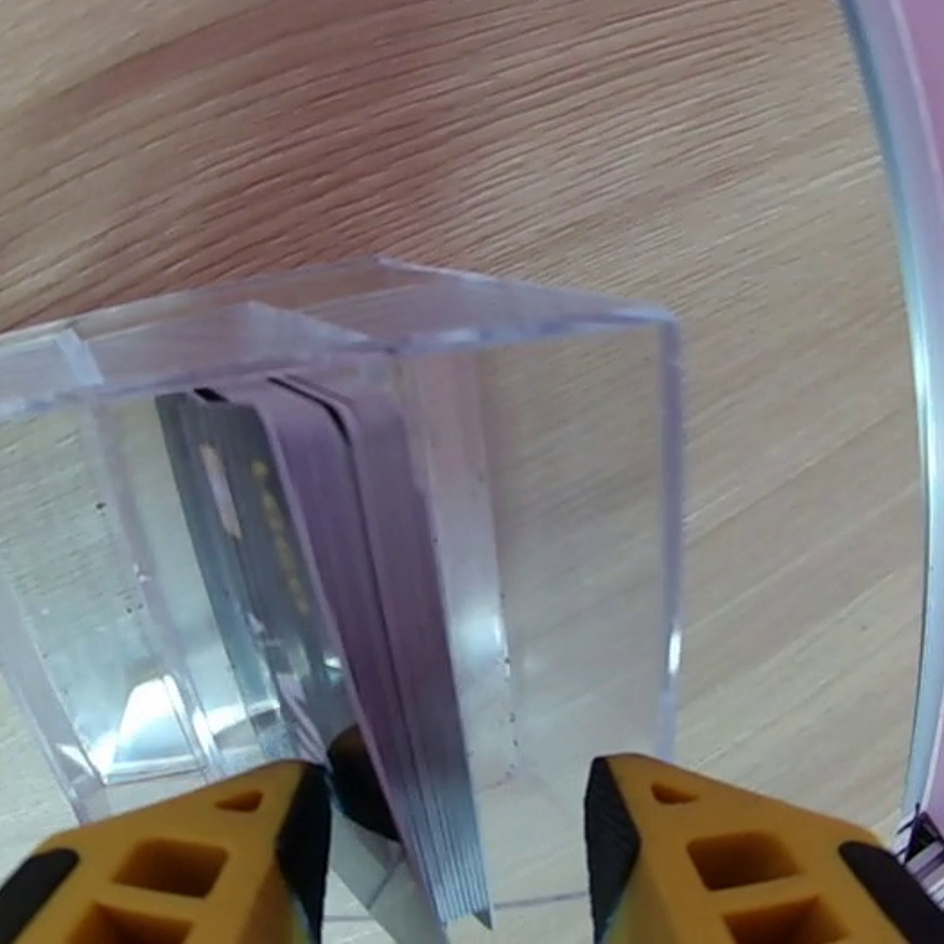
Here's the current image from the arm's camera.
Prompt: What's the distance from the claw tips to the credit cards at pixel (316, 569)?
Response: about 3.9 cm

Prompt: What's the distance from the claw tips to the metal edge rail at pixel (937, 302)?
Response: about 24.1 cm

